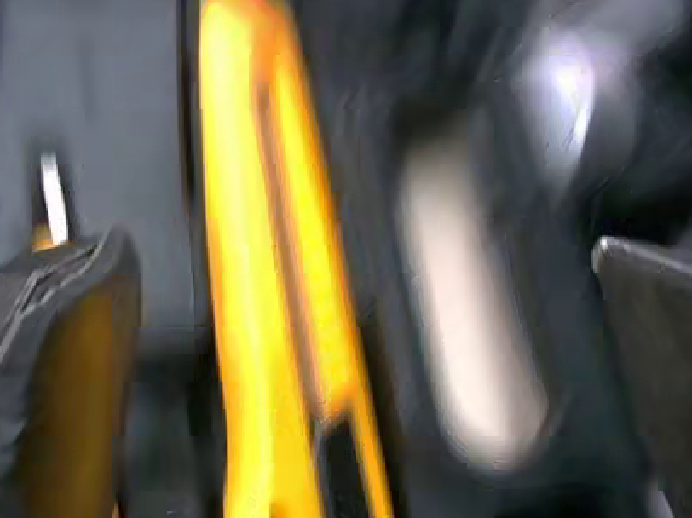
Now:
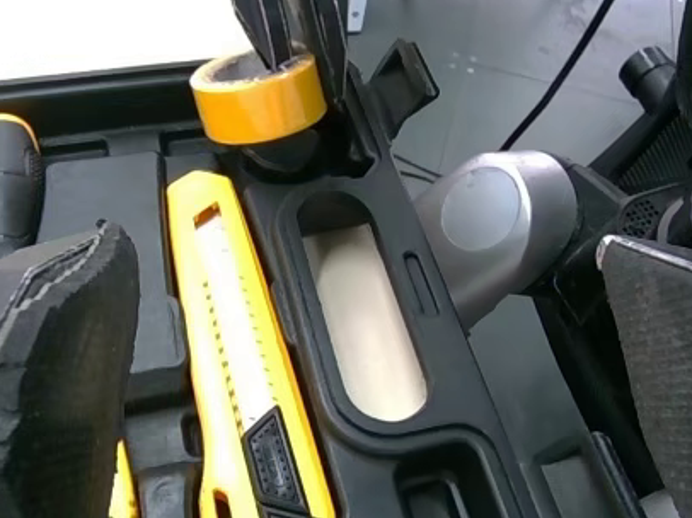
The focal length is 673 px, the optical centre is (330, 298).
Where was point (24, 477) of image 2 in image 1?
on the gripper
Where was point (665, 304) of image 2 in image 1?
on the gripper
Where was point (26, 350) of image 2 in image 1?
on the gripper
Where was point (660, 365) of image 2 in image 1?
on the gripper
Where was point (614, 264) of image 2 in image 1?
on the gripper
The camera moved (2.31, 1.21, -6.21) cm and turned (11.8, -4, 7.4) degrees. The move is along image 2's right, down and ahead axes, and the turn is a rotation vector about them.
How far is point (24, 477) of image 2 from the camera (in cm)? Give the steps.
Same point in image 1: it moves with the camera, so can't triangulate
Depth by eye ≈ 6.0 cm
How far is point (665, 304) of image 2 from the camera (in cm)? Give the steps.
Same point in image 1: it moves with the camera, so can't triangulate
Depth by eye ≈ 8.4 cm
